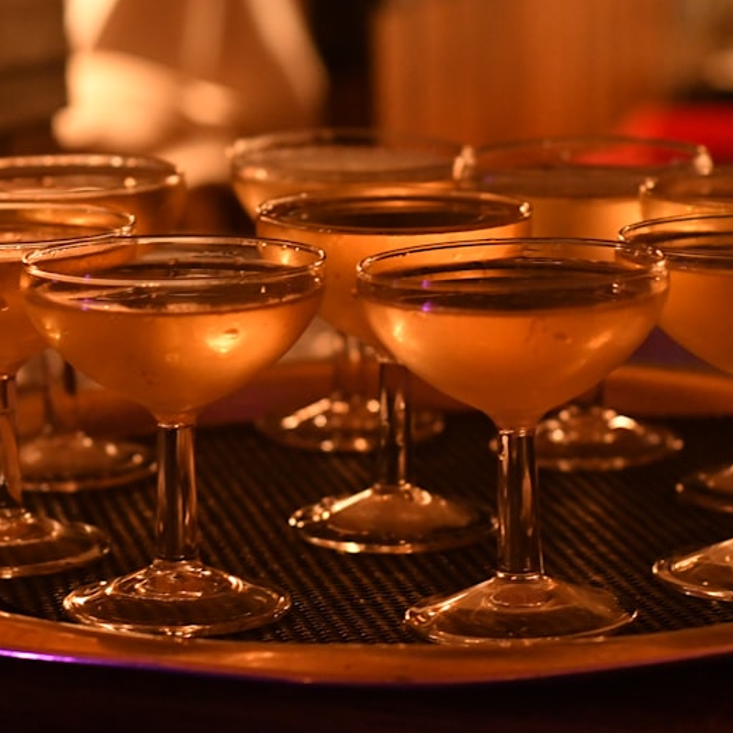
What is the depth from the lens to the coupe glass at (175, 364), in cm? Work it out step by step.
Opposite edges: (173, 235), (173, 637)
Physical span across the view ≈ 12.2 cm
Span in pixels = 637 − 235 = 402 px
Focal length ≈ 3300 px
Distance = focal length × physical span / span in pixels = 3300 × 12.2 / 402 = 100.1 cm
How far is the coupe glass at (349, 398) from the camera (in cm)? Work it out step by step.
Opposite edges: (345, 128), (345, 450)
Physical span across the view ≈ 12.4 cm
Span in pixels = 450 − 128 = 322 px
Distance = focal length × physical span / span in pixels = 3300 × 12.4 / 322 = 127.1 cm
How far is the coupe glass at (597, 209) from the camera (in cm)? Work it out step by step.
Opposite edges: (585, 136), (585, 470)
Physical span across the view ≈ 12.6 cm
Span in pixels = 470 − 136 = 334 px
Distance = focal length × physical span / span in pixels = 3300 × 12.6 / 334 = 124.5 cm
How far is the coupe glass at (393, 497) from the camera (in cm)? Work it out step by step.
Opposite edges: (393, 193), (393, 554)
Physical span across the view ≈ 12.3 cm
Span in pixels = 554 − 193 = 361 px
Distance = focal length × physical span / span in pixels = 3300 × 12.3 / 361 = 112.4 cm
